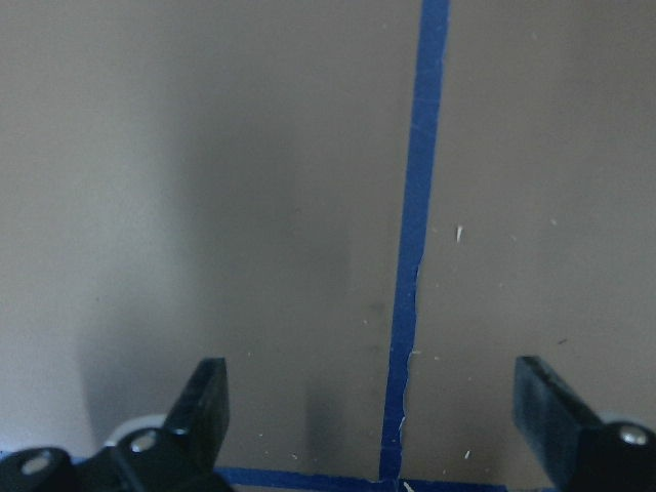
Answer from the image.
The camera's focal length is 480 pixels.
[INFO] sensor-to-surface at (544, 365) distance: 0.133 m
[INFO] sensor-to-surface at (302, 313) distance: 0.201 m
[INFO] sensor-to-surface at (94, 306) distance: 0.205 m
[INFO] sensor-to-surface at (106, 27) distance: 0.174 m
[INFO] sensor-to-surface at (172, 183) distance: 0.189 m
[INFO] sensor-to-surface at (429, 33) distance: 0.169 m
[INFO] the surface at (106, 27) to the surface at (429, 33) straight line: 0.117 m
